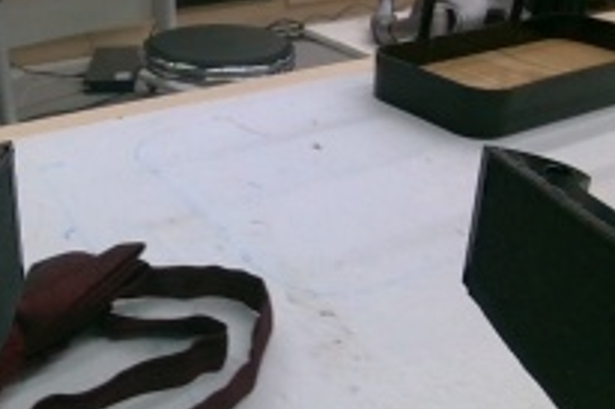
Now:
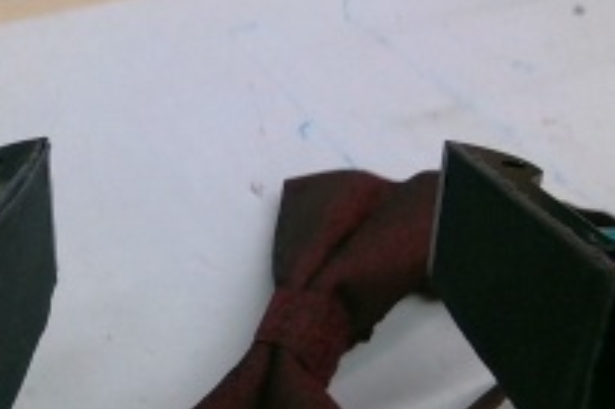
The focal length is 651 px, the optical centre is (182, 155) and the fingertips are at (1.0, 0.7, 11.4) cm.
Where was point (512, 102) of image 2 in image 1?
[234, 210]
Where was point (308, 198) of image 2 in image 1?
[37, 270]
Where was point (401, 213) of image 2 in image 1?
[86, 273]
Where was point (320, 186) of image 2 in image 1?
[49, 263]
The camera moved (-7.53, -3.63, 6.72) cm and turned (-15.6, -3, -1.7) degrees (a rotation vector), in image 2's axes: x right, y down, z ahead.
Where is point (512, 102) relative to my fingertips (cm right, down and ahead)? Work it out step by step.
Match in image 1: (234, 210)
Lens distortion: small
Without the rotation = (234, 210) rotated by (15.6, 3, 1.7) degrees = (271, 33)
Disparity in x = 271 - 512 = -241 px
Pixels from centre = 271 - 182 = 89 px
Depth = (focal length · move right - pixels from centre · move ahead) / disparity = (651 · (-7.53) - 89 · 6.72) / (-241) = (-4902.03 - 598.08) / (-241) = -5500.11 / (-241) = 22.8 cm
Right of the camera = (x - centre x) · depth / focal length = (512 - 182) · 22.8 / 651 = 11.6 cm
Down from the camera = (y - centre y) · depth / focal length = (102 - 155) · 22.8 / 651 = -1.9 cm
Offset = (right, down, depth) - fingertips = (11.6, -1.9, 22.8) - (1.0, 0.7, 11.4) = (10.6, -2.6, 11.4) cm
Is that point where the fingertips would close? no
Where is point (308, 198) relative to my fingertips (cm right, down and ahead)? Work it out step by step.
Match in image 1: (37, 270)
Lens distortion: small
Without the rotation = (37, 270) rotated by (15.6, 3, 1.7) degrees = (73, 87)
Disparity in x = 73 - 308 = -235 px
Pixels from centre = 73 - 182 = -109 px
Depth = (focal length · move right - pixels from centre · move ahead) / disparity = (651 · (-7.53) - (-109) · 6.72) / (-235) = (-4902.03 - (-732.48)) / (-235) = -4169.55 / (-235) = 17.7 cm
Right of the camera = (x - centre x) · depth / focal length = (308 - 182) · 17.7 / 651 = 3.4 cm
Down from the camera = (y - centre y) · depth / focal length = (198 - 155) · 17.7 / 651 = 1.2 cm
Offset = (right, down, depth) - fingertips = (3.4, 1.2, 17.7) - (1.0, 0.7, 11.4) = (2.4, 0.5, 6.3) cm
Is that point where the fingertips would close? no
